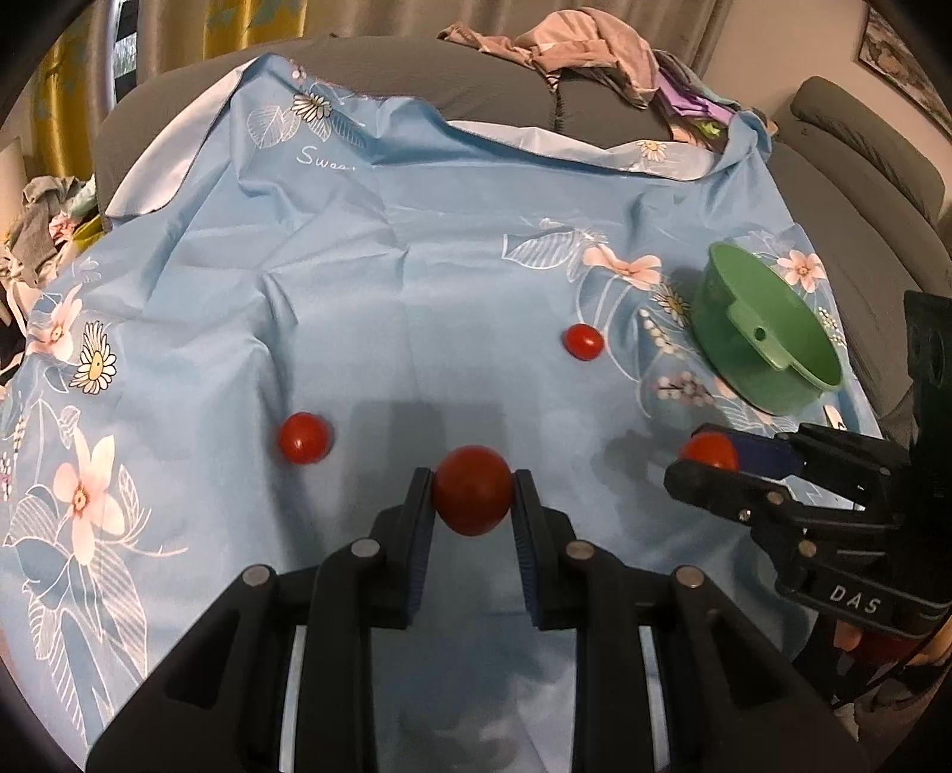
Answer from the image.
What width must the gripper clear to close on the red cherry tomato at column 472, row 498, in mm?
25 mm
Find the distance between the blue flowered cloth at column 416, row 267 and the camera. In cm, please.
26.3 cm
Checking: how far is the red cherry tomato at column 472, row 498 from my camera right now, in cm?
10.2 cm
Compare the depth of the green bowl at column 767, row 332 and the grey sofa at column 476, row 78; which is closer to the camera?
The green bowl
